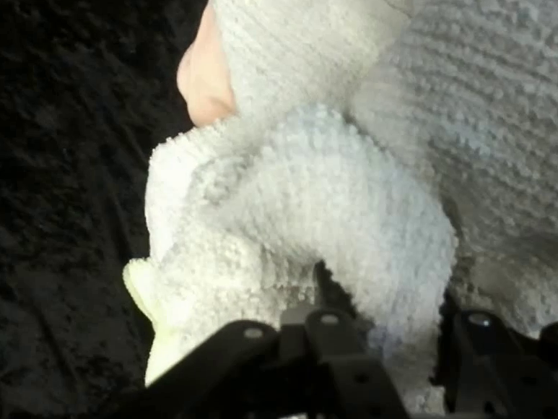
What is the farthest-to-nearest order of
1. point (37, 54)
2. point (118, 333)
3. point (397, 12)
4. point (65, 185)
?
point (118, 333) → point (65, 185) → point (37, 54) → point (397, 12)

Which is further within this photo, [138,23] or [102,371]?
[102,371]

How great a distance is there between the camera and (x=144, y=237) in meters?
0.319

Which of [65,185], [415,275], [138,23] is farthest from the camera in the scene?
[65,185]

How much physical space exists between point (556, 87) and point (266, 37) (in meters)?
0.097

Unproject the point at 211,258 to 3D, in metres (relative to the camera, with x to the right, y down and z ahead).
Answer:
(-0.022, 0.016, 0.168)

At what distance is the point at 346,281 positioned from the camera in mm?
149

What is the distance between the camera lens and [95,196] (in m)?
0.320

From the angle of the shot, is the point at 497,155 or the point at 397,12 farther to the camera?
the point at 397,12

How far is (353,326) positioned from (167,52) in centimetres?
19.7

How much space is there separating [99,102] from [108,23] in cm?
4.2

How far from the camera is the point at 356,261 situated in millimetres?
147

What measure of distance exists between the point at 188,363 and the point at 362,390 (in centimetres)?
3.7

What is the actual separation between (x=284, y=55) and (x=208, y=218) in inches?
2.57

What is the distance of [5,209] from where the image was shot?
34.8cm

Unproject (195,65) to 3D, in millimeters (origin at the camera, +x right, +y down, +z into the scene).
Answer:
(-37, -65, 240)

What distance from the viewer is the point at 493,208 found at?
0.152 meters

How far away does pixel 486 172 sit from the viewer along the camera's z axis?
0.485 feet

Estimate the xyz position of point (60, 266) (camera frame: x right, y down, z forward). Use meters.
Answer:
(-0.144, 0.038, 0.349)

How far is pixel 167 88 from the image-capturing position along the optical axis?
0.916ft

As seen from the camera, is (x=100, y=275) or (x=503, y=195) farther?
(x=100, y=275)

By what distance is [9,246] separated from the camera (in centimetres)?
35.8
